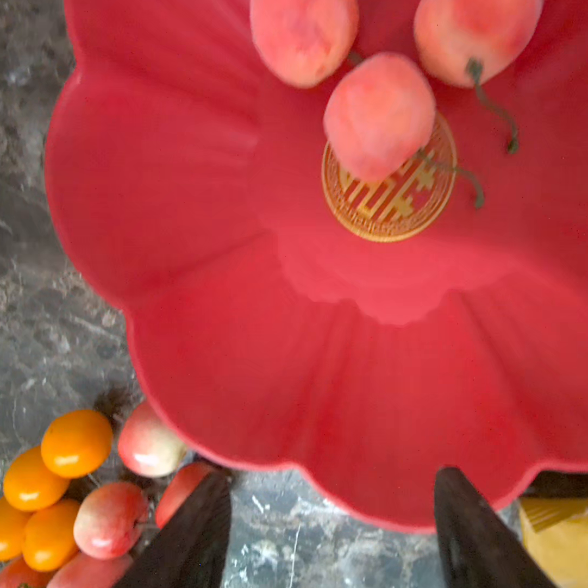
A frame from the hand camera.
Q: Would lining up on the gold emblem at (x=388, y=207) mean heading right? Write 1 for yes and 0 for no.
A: 1
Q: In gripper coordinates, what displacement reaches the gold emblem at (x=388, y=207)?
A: right 1.0 inches, up 1.6 inches and forward 4.0 inches
